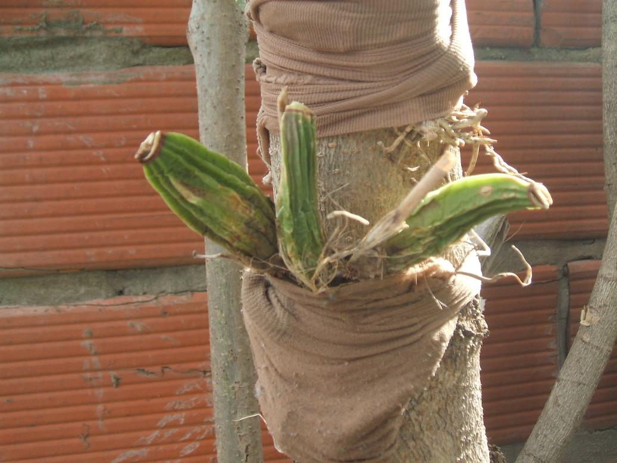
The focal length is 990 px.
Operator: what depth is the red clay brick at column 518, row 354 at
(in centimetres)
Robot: 97.4
